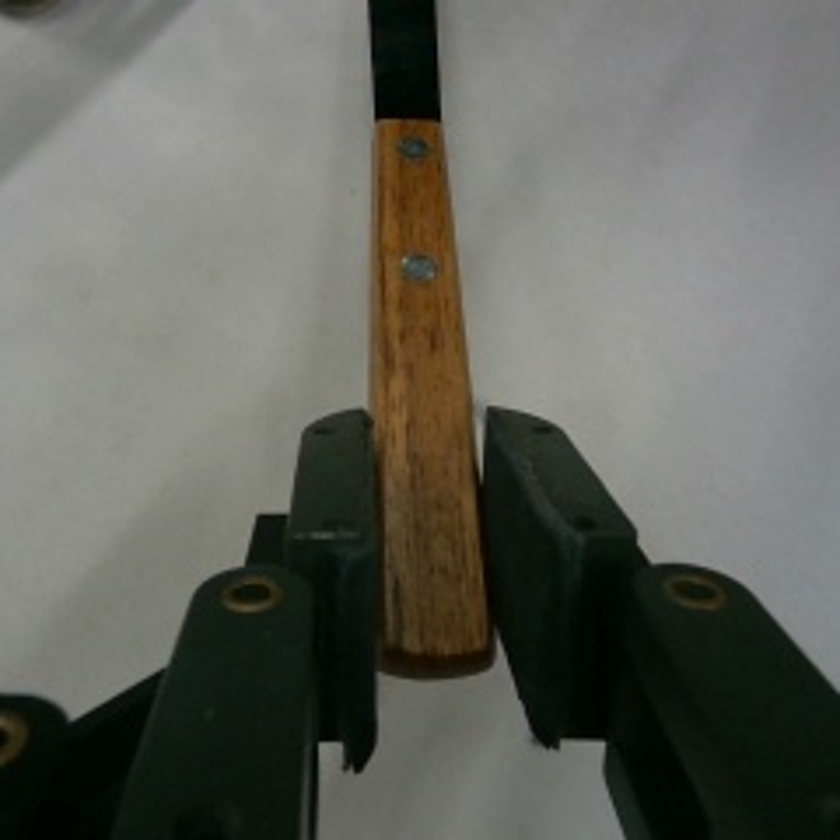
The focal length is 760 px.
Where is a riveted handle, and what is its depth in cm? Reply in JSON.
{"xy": [421, 390], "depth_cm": 9.5}
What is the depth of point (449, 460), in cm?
9.0
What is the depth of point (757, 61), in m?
0.191
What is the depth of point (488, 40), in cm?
18.5
